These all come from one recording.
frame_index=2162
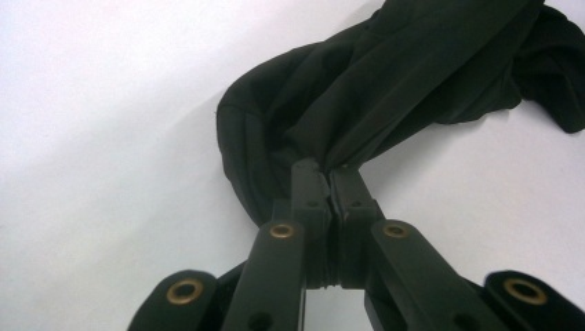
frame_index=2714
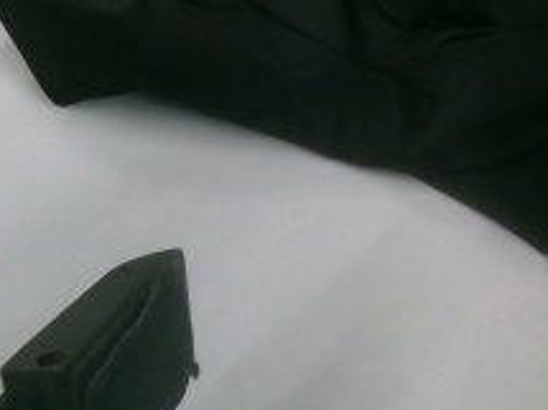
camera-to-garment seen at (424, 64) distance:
234 millimetres.
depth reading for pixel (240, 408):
156 millimetres.
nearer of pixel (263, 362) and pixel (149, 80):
Pixel (263, 362).
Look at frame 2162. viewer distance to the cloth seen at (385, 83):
149 millimetres.
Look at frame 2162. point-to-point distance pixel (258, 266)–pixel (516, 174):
223 millimetres.
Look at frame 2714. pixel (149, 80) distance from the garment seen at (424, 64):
112 millimetres.
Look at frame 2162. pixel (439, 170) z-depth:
200 millimetres.
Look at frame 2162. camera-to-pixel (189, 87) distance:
199 millimetres.
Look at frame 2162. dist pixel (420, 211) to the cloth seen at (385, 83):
83 millimetres.
